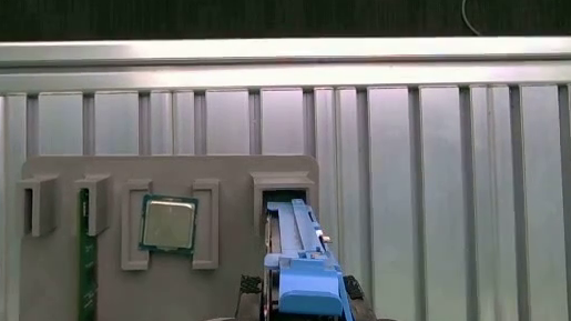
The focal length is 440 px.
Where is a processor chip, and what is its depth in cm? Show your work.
Position in the image: (170, 223)
Endpoints: (166, 252), (171, 197)
Size in pixels = √((171 - 166)² + (252 - 197)²) = 55 px
True size ≈ 3.7 cm
Distance from the camera = focal length × true size / size in pixels = 440 × 3.7 / 55 = 29.6 cm
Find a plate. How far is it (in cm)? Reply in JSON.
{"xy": [55, 301], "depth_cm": 29.8}
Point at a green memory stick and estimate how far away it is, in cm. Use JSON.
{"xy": [88, 280], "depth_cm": 28.7}
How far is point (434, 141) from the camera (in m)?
0.328
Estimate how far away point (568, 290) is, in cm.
33.1
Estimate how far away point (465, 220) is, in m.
0.327
